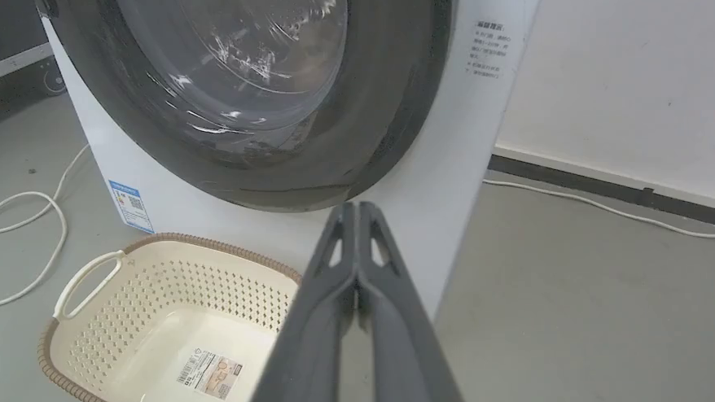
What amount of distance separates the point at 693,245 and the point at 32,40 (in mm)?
1723

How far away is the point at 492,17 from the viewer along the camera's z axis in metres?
0.322

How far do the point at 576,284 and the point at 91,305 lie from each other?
80.4 centimetres

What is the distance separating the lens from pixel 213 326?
63.4 centimetres

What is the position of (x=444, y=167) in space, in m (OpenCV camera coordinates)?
(0.091, -0.036, 0.424)

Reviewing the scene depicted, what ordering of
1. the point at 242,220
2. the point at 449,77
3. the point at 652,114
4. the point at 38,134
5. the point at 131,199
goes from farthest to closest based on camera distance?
the point at 38,134 > the point at 652,114 > the point at 131,199 > the point at 242,220 > the point at 449,77

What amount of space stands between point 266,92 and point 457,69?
0.246 meters

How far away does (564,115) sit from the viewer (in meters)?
0.872

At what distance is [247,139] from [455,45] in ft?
0.851

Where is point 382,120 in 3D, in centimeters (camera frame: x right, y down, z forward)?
(2.3, -7.4, 36.7)

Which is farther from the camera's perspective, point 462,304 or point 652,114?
point 652,114

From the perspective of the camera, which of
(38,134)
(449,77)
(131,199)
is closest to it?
(449,77)

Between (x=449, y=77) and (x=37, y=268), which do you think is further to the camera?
(x=37, y=268)

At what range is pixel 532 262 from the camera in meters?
0.793

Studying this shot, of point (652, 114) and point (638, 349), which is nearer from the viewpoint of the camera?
point (638, 349)

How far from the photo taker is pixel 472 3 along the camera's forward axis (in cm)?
32.1

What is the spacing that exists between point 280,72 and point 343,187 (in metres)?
0.163

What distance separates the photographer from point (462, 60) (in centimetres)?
35.0

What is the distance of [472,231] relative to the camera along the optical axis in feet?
2.799

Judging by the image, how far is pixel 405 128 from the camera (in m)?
0.357

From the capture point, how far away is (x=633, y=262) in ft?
2.647

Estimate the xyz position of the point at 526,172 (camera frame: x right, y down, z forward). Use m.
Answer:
(0.411, -0.071, 0.977)

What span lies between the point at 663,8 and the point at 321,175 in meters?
0.719
